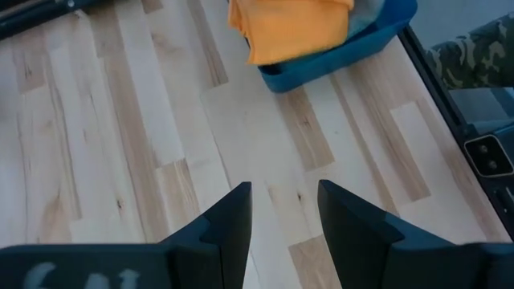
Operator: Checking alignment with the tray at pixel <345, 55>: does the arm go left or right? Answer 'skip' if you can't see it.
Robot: right
